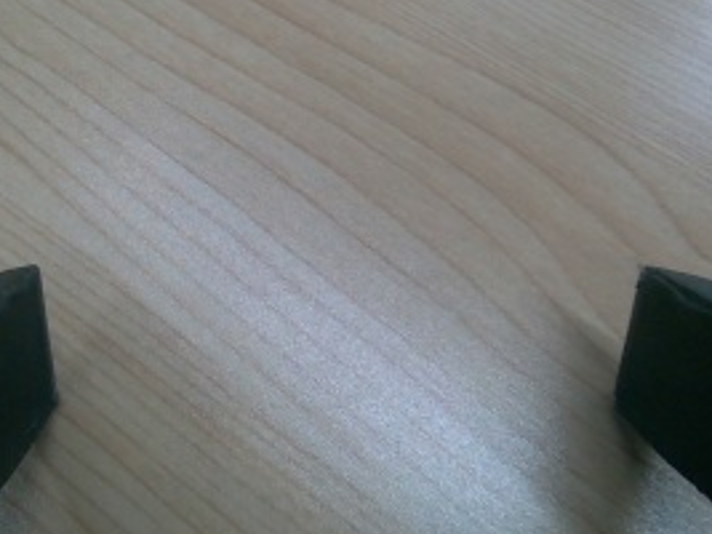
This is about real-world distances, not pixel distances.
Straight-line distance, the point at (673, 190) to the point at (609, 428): 5 cm.
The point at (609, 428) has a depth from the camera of 10 cm.
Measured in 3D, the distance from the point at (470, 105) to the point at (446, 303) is 5 cm.
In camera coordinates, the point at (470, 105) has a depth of 13 cm.
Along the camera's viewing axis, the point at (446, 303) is 11 cm out.
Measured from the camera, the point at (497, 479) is 9 cm away.
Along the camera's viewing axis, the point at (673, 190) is 12 cm out.
